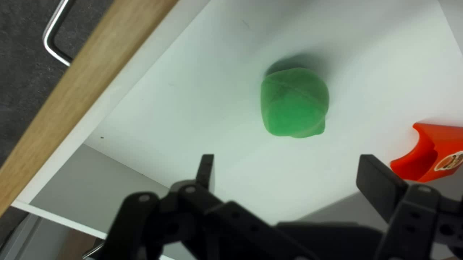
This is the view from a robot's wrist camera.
Q: How wide must the gripper open to fit around the pear? Use a full sentence.
A: The pear is approximately 2.4 in in width.
Q: So how far away from us is the pear in this picture? Use a full sentence.
A: The estimated depth of the pear from the camera is 8.8 in.
